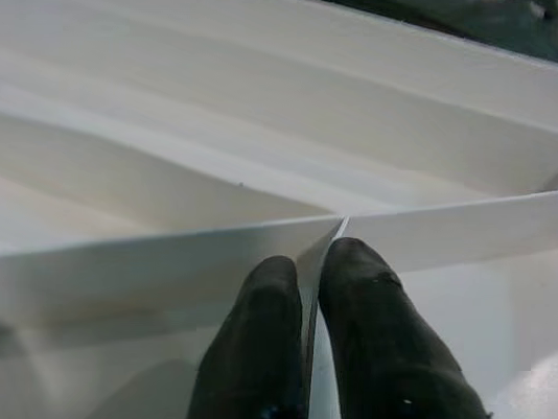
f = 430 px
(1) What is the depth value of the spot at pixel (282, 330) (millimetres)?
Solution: approx. 66 mm
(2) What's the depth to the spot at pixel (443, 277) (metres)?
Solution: approx. 0.149 m
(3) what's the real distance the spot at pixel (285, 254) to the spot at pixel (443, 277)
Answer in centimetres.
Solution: approx. 7.3 cm
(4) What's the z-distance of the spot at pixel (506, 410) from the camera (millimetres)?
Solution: approx. 118 mm
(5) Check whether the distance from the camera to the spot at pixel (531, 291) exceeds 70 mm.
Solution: yes
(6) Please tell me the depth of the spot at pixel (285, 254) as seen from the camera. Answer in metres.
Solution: approx. 0.105 m
